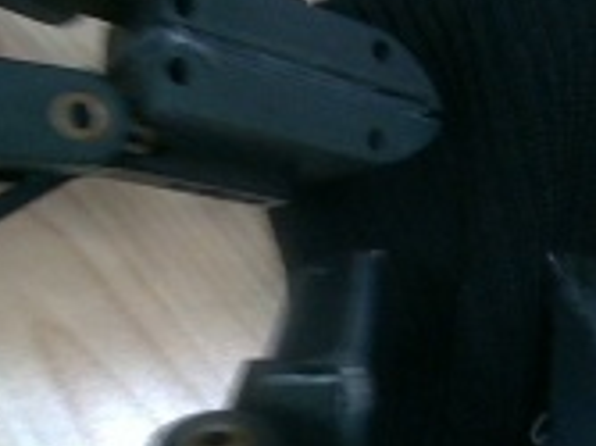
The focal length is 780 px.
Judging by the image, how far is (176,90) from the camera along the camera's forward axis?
0.283ft

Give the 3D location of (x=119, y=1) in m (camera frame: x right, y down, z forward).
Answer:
(-0.020, -0.025, 0.092)

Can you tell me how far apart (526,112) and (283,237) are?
0.04 m

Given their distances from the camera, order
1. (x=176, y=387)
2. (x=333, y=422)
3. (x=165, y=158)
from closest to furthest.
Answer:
(x=333, y=422) → (x=165, y=158) → (x=176, y=387)

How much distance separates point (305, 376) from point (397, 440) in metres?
0.03

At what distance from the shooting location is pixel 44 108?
0.08 metres

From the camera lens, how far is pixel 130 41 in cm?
8.8

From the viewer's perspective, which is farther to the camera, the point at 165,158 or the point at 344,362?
the point at 165,158

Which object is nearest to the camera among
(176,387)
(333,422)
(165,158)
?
(333,422)

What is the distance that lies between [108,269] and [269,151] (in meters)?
0.05

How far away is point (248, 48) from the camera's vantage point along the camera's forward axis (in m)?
0.09

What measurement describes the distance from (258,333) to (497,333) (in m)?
0.04

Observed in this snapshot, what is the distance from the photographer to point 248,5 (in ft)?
0.30

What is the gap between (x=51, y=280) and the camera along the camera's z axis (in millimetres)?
136

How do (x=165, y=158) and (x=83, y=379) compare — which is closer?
(x=165, y=158)

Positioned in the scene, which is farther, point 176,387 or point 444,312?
point 176,387

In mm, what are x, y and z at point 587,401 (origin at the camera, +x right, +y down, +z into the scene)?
(31, 19, 79)

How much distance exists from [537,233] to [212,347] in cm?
5.6

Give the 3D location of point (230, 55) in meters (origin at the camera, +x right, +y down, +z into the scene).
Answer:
(-0.007, -0.019, 0.091)

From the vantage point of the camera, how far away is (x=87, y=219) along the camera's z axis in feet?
0.45

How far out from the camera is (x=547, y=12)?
97 mm

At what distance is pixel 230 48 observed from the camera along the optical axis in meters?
0.09
